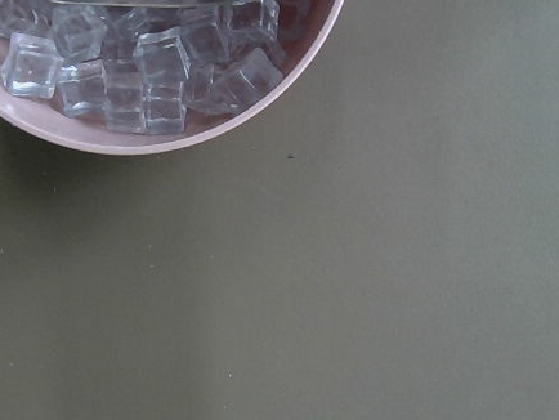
Find the distance between pixel (406, 410) and the camera. Give it in inches.
about 14 in
Check whether the distance from the camera to pixel (334, 272) is below 20 in. True or false?
true
What's the camera's distance to pixel (287, 370)? Give it in inches.
about 14 in
How far from the camera would you say pixel (132, 133) is? Give it in inches.
about 12 in
How far into the scene is pixel (268, 340), counting from the camera? Give it in inches.
about 14 in
How far is pixel (227, 197) from where the picture was taken? Give it in inches.
about 14 in
What's the depth of pixel (393, 218) in this frame? Give it in inches.
about 14 in
